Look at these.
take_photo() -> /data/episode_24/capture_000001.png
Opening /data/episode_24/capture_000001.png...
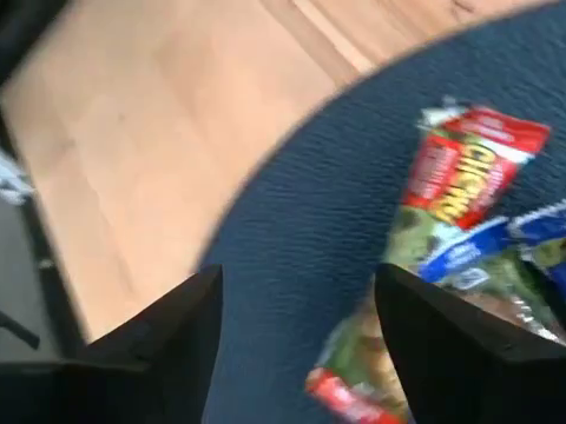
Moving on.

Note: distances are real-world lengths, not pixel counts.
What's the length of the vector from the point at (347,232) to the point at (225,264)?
approx. 6.7 centimetres
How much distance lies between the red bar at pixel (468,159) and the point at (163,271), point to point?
approx. 16.9 centimetres
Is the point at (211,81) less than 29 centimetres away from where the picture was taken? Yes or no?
yes
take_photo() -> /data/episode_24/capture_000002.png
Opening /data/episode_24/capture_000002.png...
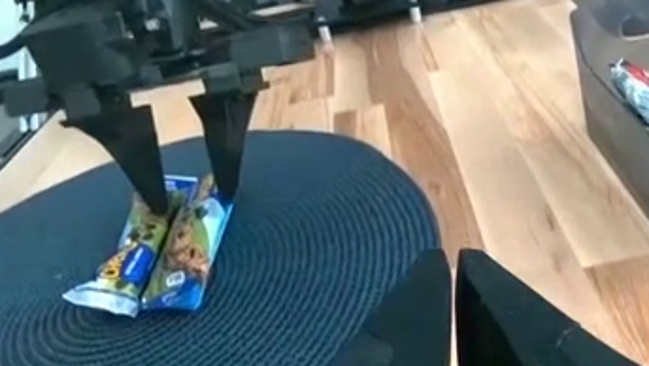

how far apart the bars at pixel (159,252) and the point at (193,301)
approx. 5.9 centimetres
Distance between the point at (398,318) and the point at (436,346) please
approx. 0.9 centimetres
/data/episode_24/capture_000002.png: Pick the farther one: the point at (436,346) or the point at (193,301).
the point at (193,301)
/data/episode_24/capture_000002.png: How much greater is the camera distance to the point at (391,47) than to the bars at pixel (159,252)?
approx. 25.6 centimetres
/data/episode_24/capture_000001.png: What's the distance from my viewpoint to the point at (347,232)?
approx. 17.9 centimetres
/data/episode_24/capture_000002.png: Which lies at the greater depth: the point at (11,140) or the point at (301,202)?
the point at (11,140)
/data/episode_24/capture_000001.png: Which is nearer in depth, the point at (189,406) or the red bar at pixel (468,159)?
the point at (189,406)
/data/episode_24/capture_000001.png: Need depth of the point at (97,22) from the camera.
approx. 28.1 centimetres
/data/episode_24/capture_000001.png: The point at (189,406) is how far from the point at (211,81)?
approx. 19.6 centimetres
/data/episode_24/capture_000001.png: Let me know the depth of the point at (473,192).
approx. 14.5 centimetres
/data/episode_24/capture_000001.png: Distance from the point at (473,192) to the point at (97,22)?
approx. 28.6 centimetres
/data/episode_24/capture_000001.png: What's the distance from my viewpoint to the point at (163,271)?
approx. 22.3 centimetres
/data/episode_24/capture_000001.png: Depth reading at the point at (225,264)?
approx. 20.2 centimetres
